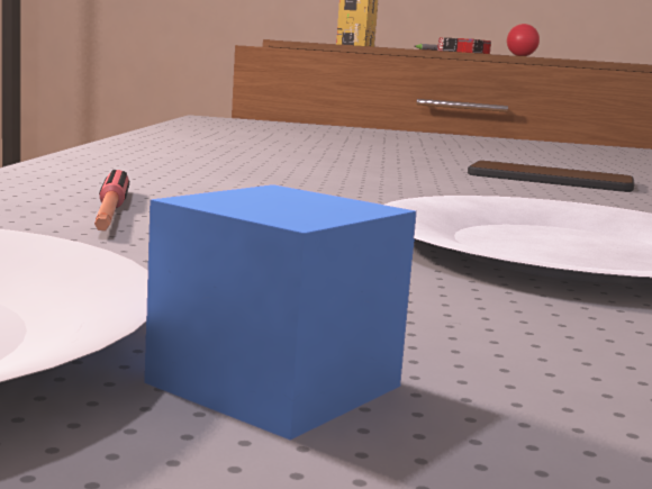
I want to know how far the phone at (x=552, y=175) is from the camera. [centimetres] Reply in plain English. 80.8 centimeters from the camera.
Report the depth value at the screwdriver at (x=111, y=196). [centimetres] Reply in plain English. 51.9 centimeters, roughly.
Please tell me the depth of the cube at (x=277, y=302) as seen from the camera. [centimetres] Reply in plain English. I'd say 23.5 centimeters.
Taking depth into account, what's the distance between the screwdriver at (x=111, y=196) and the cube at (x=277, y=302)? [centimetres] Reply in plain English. 30.9 centimeters or so.
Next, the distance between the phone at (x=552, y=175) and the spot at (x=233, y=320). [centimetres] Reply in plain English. 61.3 centimeters
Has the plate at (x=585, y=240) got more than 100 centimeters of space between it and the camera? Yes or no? no
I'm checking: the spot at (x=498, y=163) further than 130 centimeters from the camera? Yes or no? no
